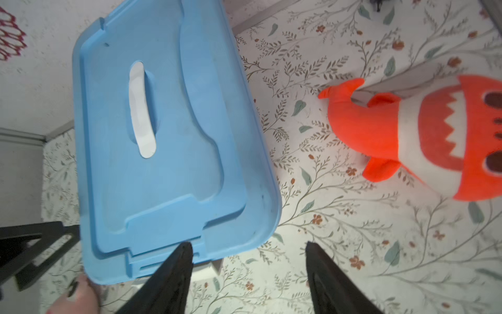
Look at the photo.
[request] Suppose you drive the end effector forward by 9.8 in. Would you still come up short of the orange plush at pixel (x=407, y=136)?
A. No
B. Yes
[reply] A.
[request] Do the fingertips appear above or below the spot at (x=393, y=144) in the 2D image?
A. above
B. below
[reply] B.
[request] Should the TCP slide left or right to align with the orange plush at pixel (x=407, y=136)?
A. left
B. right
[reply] B.
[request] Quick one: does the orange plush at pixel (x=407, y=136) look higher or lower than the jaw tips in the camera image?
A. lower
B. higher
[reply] B.
